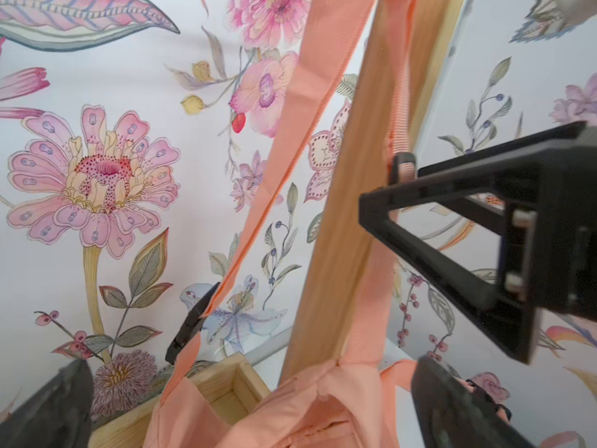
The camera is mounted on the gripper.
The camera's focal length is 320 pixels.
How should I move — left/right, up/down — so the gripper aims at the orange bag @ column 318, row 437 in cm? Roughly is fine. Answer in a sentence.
Translate 5 cm to the right and 17 cm down.
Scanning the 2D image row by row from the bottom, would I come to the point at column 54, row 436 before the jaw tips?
Yes.
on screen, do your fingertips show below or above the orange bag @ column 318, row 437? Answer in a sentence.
The fingertips appear above the orange bag @ column 318, row 437 in the image.
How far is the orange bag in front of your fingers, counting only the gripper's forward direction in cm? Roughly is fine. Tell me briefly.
Roughly 8 cm ahead of the tips.
